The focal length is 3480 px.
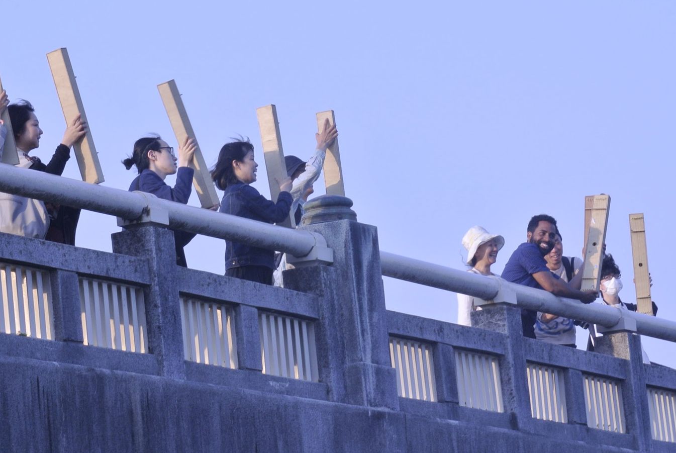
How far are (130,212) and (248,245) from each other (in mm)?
1939

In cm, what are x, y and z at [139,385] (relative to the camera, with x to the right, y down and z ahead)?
(-88, 70, 1541)

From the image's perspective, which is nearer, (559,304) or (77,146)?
(77,146)

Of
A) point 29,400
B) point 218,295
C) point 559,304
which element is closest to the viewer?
point 29,400

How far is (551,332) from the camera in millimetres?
23650

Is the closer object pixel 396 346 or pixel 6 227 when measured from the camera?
pixel 6 227

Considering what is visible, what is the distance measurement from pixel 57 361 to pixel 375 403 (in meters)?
3.91

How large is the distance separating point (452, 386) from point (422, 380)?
0.28 meters

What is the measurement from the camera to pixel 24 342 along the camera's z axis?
14.6 meters

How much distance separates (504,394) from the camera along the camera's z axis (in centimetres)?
2120

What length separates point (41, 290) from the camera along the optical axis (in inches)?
600

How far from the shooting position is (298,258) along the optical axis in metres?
18.7

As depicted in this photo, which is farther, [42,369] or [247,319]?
[247,319]

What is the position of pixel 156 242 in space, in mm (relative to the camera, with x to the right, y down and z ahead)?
(-856, 73, 16353)

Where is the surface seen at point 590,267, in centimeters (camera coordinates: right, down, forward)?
(170, 27, 2337)

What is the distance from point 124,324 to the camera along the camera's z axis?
1606 centimetres

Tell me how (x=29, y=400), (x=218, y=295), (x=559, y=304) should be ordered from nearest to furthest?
(x=29, y=400)
(x=218, y=295)
(x=559, y=304)

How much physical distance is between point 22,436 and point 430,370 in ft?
20.6

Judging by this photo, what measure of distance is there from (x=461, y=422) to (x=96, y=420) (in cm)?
529

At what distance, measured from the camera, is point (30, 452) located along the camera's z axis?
46.1 ft

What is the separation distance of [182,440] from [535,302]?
6640 mm

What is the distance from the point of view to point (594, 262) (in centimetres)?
2341

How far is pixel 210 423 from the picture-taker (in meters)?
16.1
